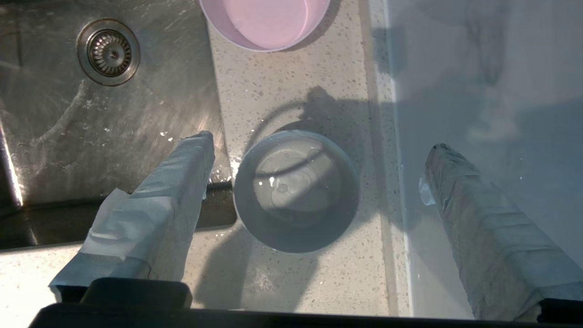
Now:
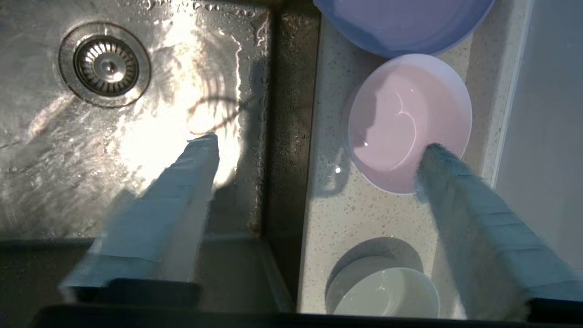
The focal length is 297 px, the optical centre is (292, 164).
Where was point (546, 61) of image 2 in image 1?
out of view
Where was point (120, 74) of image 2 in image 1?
[121, 58]
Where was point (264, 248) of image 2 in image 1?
hidden
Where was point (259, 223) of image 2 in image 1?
hidden
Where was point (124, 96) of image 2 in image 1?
[126, 75]
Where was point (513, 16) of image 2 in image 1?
out of view
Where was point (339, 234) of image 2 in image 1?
[255, 125]
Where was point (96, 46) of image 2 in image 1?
[102, 40]
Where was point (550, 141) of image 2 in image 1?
out of view
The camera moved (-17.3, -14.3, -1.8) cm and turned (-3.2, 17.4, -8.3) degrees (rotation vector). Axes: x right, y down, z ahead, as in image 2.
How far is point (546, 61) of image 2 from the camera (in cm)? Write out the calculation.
In image 1: out of view, so can't triangulate
Depth ≈ 24.8 cm
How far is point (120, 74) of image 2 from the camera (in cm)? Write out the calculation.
In image 1: (121, 58)
Lens distortion: small
Corrected for the turn = (121, 58) rotated by (3.2, -17.4, 8.3) degrees = (-11, -32)
Parallax in x = -11 − 120 = -131 px
Pixels from centre = -11 − 292 = -303 px
Depth = (focal length × move right − pixels from centre × move ahead) / parallax = (297 × (-17.3) − (-303) × (-1.8)) / (-131) = (-5138.1 − 545.4) / (-131) = -5683.5 / (-131) = 43.4 cm
